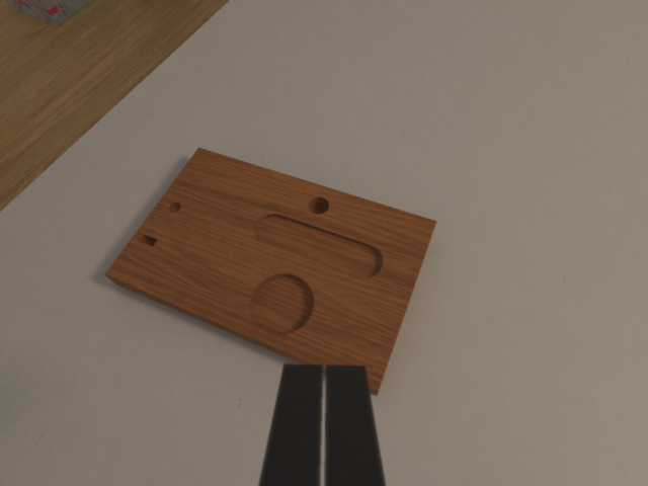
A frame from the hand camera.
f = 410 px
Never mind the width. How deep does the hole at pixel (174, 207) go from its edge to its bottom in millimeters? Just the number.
4
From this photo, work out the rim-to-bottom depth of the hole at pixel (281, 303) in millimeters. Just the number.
6
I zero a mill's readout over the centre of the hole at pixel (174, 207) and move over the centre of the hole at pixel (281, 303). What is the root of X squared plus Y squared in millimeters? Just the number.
108
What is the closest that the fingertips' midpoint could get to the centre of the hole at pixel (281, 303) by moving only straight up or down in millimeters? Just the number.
79
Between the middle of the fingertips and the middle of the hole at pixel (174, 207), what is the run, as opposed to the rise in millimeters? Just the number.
183
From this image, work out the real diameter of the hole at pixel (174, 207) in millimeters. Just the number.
9
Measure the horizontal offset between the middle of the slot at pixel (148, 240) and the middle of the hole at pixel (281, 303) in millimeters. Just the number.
104
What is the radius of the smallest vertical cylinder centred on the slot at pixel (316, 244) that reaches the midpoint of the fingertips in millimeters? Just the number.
112
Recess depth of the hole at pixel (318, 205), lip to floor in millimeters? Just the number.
10
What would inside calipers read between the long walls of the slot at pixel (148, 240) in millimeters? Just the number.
6
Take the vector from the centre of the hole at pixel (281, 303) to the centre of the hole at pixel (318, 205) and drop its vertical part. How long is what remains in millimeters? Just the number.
74
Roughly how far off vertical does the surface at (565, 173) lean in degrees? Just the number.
90
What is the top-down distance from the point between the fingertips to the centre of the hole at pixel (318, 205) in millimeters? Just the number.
142
